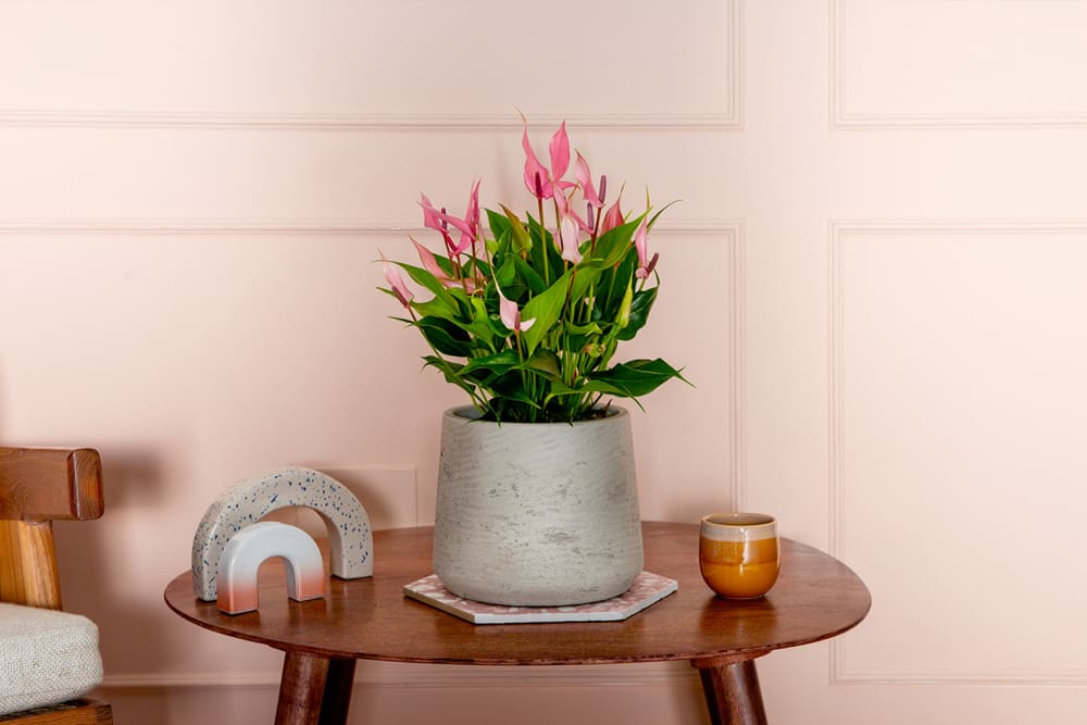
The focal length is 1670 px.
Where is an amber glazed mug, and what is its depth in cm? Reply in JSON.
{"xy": [739, 553], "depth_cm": 160.8}
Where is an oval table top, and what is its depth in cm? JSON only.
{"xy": [458, 641], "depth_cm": 149.6}
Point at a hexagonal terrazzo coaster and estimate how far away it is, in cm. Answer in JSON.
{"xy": [533, 615], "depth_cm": 154.6}
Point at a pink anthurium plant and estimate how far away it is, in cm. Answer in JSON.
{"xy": [536, 296], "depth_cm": 154.3}
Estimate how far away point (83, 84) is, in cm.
207.6
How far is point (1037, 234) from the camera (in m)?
2.09
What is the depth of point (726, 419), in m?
2.11
